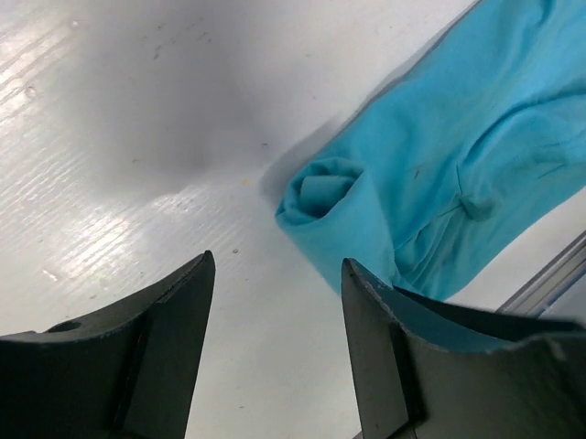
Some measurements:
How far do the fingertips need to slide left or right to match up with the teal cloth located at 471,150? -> right: 12.9cm
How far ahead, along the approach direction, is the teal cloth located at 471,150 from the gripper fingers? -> 11.6cm
